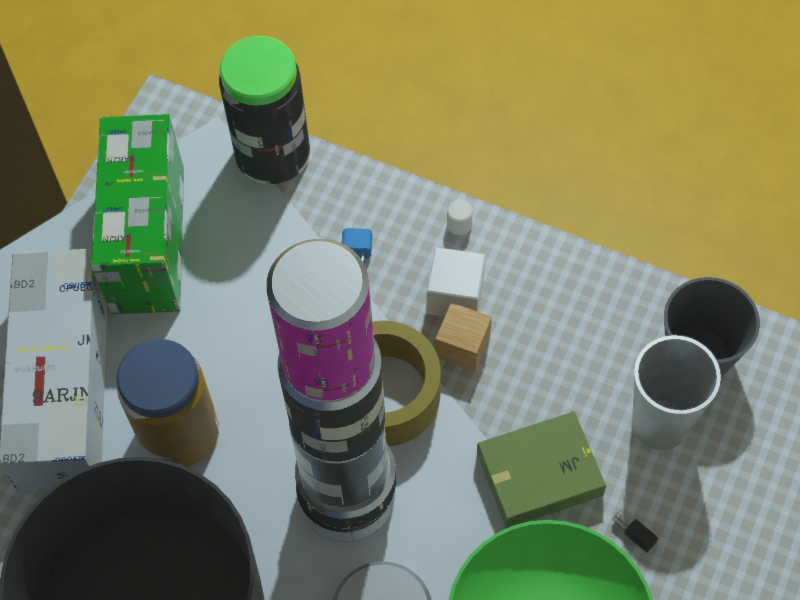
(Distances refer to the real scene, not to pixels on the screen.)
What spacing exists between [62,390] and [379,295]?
0.307 m

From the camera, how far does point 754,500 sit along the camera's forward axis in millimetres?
1333

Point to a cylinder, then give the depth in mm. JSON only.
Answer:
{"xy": [459, 217], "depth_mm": 1435}

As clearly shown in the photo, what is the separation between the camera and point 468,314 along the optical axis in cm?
137.6

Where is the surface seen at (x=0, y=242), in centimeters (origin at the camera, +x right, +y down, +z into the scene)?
(-48.2, -6.9, 183.9)

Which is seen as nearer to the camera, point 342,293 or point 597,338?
point 342,293

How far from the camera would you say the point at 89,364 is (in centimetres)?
133.0

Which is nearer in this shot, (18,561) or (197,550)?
(18,561)

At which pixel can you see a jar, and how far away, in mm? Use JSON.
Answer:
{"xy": [264, 109], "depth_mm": 1370}

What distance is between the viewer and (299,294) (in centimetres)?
96.9

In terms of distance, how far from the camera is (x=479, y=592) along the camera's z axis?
128.4cm

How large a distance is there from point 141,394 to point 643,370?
425 mm

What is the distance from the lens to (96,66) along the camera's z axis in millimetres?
2403

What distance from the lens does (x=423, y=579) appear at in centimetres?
130.6

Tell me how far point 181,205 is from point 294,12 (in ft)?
3.429

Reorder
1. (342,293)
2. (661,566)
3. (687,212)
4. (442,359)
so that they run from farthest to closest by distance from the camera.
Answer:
(687,212)
(442,359)
(661,566)
(342,293)

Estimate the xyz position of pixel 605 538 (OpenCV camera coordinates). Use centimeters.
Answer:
(17.2, 20.0, 127.8)

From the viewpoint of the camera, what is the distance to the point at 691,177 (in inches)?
90.12

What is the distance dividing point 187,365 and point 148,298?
160 millimetres
